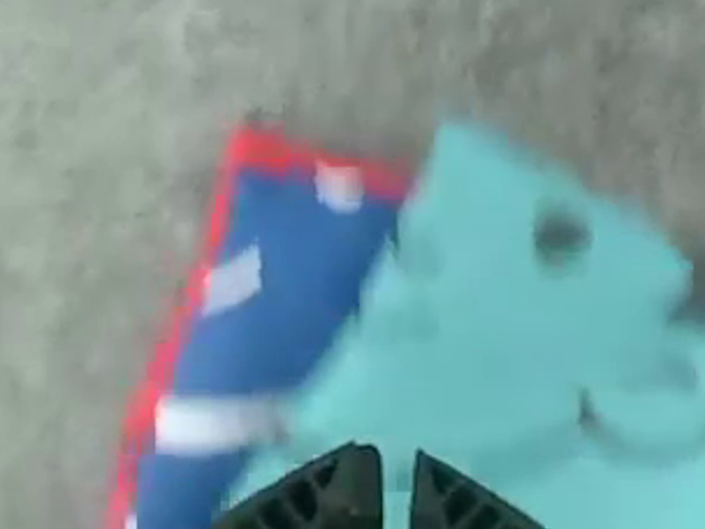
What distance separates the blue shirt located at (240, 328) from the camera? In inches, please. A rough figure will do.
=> I'd estimate 7 in.
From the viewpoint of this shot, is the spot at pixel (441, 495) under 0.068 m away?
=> No.
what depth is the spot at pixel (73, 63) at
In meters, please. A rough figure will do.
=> About 0.21 m.
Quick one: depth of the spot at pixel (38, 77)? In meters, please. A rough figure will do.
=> 0.21 m from the camera.
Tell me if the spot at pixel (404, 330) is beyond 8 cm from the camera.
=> Yes.
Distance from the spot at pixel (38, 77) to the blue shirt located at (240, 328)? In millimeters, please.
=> 69 mm
